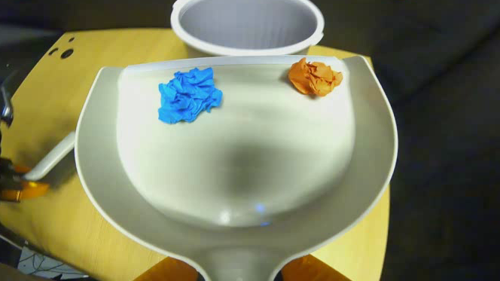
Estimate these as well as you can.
closest to lens, the garbage bin located at (248, 17) or the crumpled orange paper ball located at (315, 76):
the crumpled orange paper ball
more remote of the crumpled blue paper ball located at (189, 94) and the broom located at (50, 160):
the broom
camera depth of the grey dustpan located at (236, 175):
160 mm
